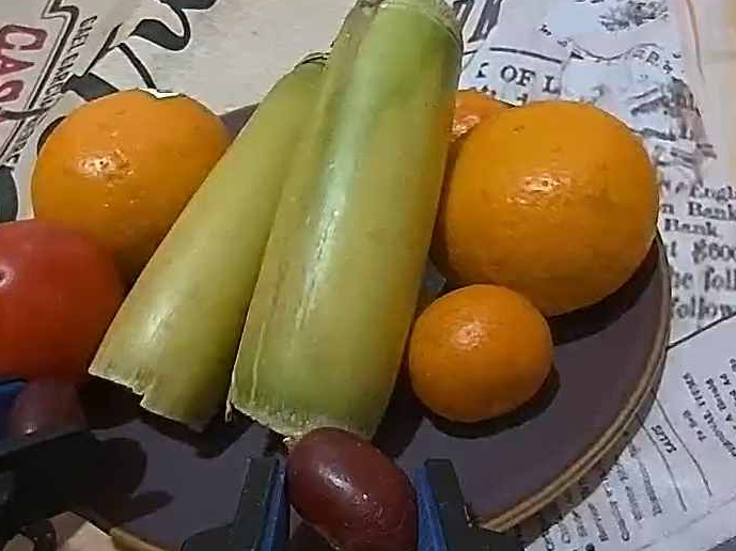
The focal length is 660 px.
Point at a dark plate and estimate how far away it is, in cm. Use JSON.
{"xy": [513, 463], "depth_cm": 13.9}
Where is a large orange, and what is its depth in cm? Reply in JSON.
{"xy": [549, 208], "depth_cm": 14.7}
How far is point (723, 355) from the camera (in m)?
0.153
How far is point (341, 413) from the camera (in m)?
0.136
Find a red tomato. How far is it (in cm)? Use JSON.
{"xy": [32, 290], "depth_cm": 14.7}
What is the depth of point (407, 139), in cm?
14.5
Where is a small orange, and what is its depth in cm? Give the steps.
Position in the image: (478, 343)
Edges: (408, 370), (550, 335)
Apparent span = sqrt((550 - 408)^2 + (370 - 335)^2) = 146 px
Actual span: about 3.3 cm
Depth = focal length * actual span / apparent span = 660 * 3.3 / 146 = 14.9 cm
